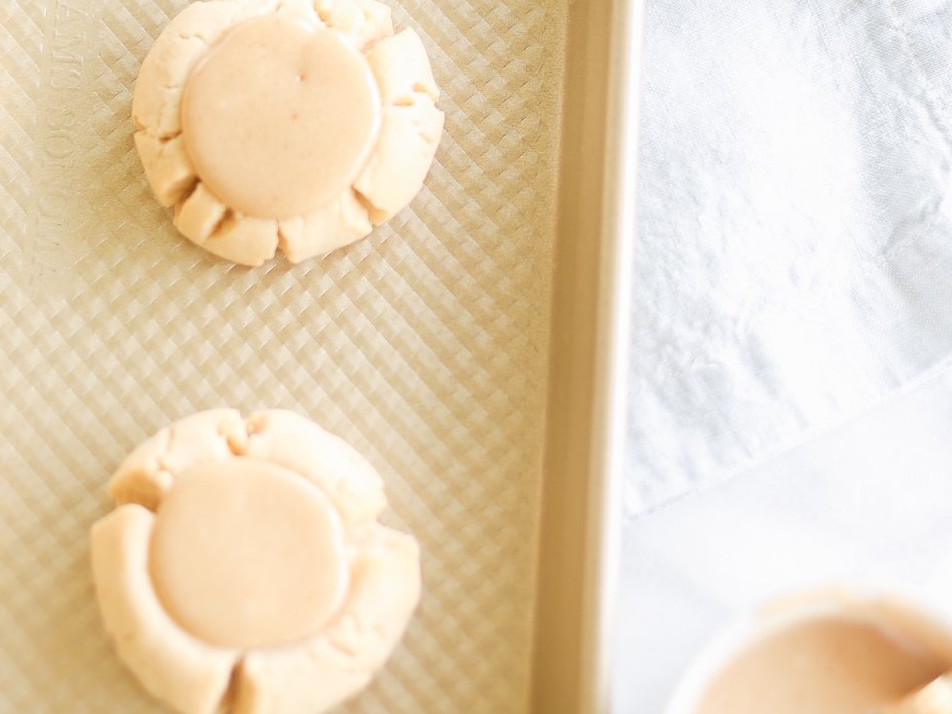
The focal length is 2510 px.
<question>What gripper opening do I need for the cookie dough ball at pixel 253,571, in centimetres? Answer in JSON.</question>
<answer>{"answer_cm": 6.4}</answer>
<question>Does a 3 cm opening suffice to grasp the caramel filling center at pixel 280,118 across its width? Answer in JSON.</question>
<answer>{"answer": false}</answer>
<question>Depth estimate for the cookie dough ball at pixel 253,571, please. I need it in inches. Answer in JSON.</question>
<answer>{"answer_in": 19.2}</answer>
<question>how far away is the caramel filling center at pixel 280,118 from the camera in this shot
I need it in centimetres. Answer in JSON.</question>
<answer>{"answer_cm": 50.3}</answer>
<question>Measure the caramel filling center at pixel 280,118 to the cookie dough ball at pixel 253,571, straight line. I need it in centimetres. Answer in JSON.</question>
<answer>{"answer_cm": 9.0}</answer>
